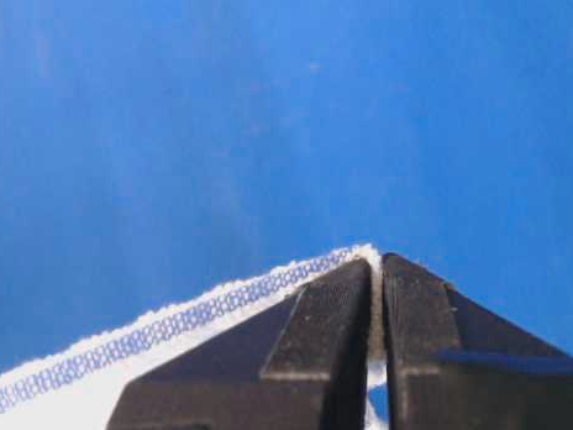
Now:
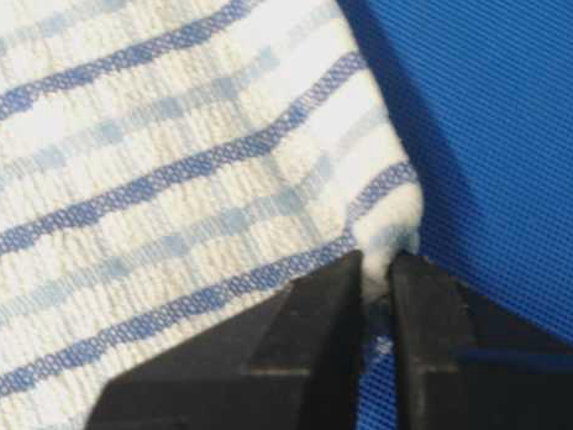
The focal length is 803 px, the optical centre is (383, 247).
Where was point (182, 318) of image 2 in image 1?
hidden
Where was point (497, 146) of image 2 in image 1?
[494, 251]
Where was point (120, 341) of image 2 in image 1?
hidden
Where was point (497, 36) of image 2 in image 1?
[498, 183]
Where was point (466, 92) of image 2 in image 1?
[477, 216]
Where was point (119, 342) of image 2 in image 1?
hidden
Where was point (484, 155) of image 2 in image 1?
[486, 256]
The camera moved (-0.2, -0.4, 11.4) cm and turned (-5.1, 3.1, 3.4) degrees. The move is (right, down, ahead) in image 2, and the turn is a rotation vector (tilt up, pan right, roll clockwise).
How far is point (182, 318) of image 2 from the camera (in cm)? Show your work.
In image 1: hidden, so can't triangulate
Depth by eye ~ 16.9 cm
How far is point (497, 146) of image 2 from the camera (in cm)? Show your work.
In image 1: (494, 251)
Lens distortion: small
Without the rotation = (494, 251) rotated by (5.1, -3.1, -3.4) degrees = (448, 174)
Parallax in x = 448 - 497 = -49 px
Pixels from centre = 448 - 383 = 65 px
Depth = (focal length * move right - pixels from centre * move ahead) / parallax = (803 * (-0.2) - 65 * 11.4) / (-49) = (-160.6 - 741) / (-49) = -901.6 / (-49) = 18.4 cm
